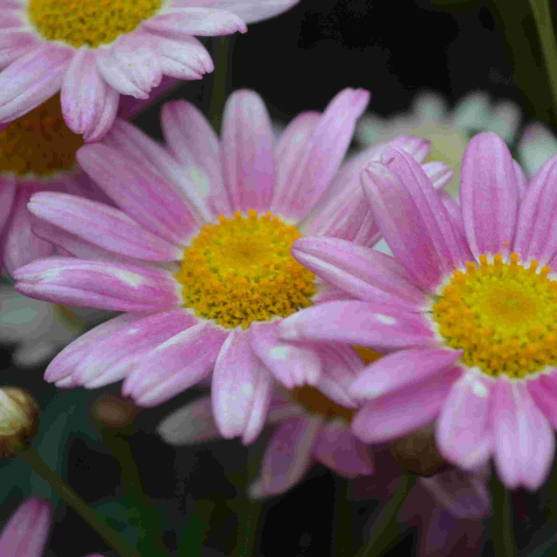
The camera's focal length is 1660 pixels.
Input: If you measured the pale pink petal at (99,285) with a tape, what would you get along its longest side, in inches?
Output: 0.7 inches
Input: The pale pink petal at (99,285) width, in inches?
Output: 0.2 inches
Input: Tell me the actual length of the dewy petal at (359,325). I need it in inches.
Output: 0.5 inches
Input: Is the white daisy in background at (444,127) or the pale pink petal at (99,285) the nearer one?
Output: The pale pink petal
